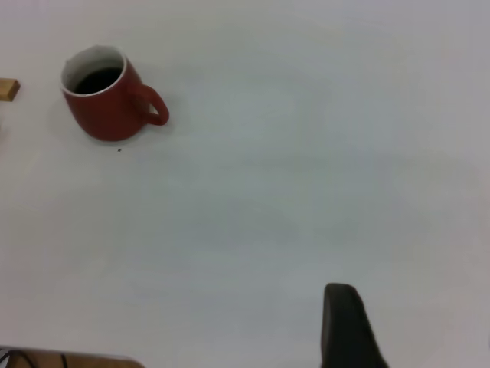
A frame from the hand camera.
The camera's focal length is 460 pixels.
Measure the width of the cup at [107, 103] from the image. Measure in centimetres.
approx. 9.0 centimetres
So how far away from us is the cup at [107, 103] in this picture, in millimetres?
approx. 536 millimetres
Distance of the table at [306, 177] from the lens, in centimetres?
approx. 54.7 centimetres
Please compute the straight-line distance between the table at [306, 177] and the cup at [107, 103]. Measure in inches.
approx. 9.6 inches
